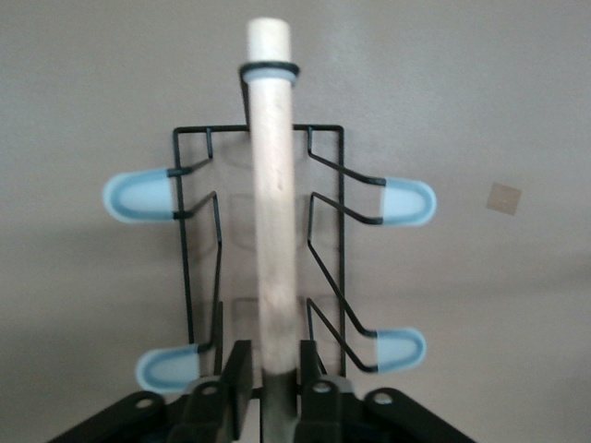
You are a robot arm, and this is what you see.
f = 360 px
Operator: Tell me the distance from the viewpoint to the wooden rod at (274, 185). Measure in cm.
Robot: approx. 12.8 cm
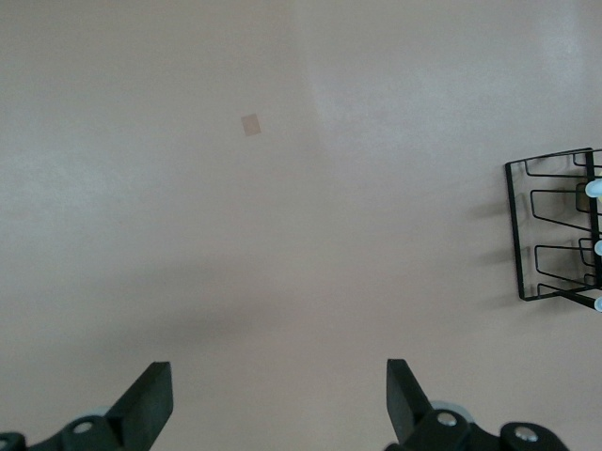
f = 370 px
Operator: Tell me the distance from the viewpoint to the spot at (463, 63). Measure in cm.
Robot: approx. 55.2 cm
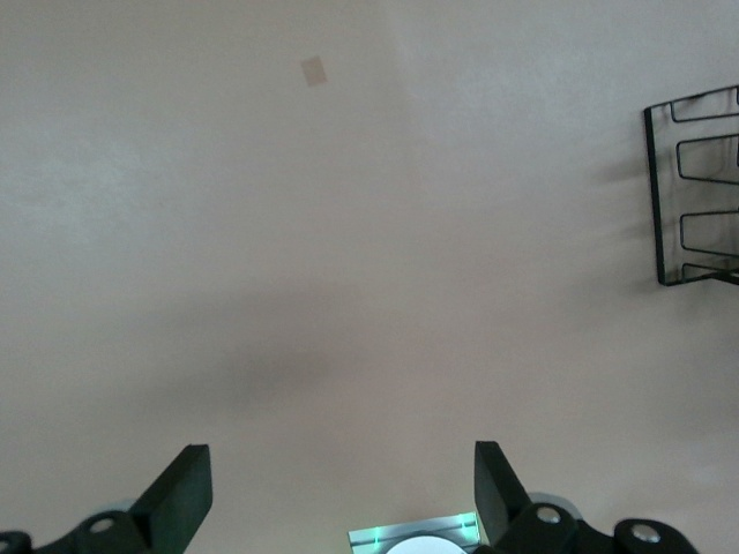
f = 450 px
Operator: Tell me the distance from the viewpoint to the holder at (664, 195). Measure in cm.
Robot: approx. 56.1 cm
